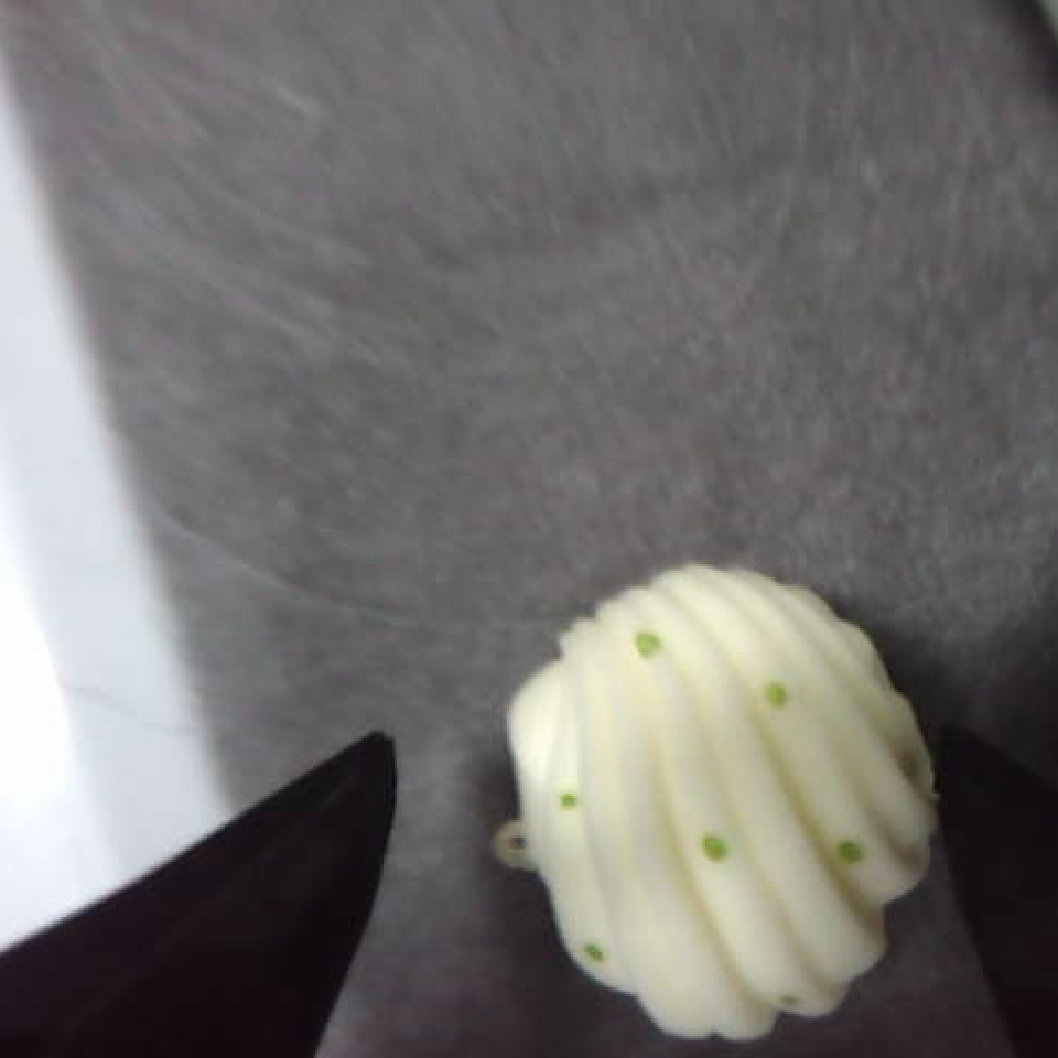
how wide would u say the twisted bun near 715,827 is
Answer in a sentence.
From the image, the width of the twisted bun near 715,827 is estimated at 49 mm.
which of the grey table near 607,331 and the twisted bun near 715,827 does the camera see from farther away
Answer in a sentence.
Of the grey table near 607,331 and the twisted bun near 715,827, the one sitting further away is the grey table.
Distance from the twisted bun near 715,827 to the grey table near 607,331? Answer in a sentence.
The distance from the grey table near 607,331 to the twisted bun near 715,827 is 81 mm.
